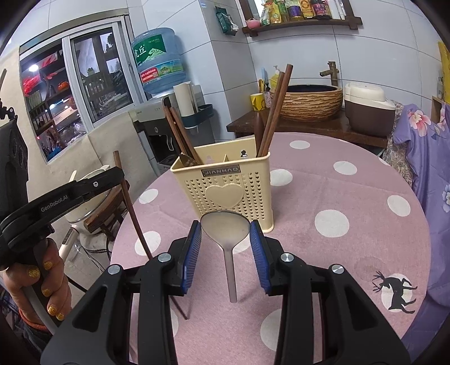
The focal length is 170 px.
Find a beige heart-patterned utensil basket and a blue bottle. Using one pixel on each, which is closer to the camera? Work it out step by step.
Beige heart-patterned utensil basket: at (235, 183), depth ≈ 23.9 cm
Blue bottle: at (155, 52), depth ≈ 64.8 cm
Depths: 23.9 < 64.8
Answer: beige heart-patterned utensil basket
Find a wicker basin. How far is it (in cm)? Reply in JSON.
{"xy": [306, 103], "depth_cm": 60.8}
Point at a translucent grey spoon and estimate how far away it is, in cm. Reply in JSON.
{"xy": [225, 227], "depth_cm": 14.4}
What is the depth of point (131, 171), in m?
0.99
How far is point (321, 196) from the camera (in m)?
0.33
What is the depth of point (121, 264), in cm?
29.7
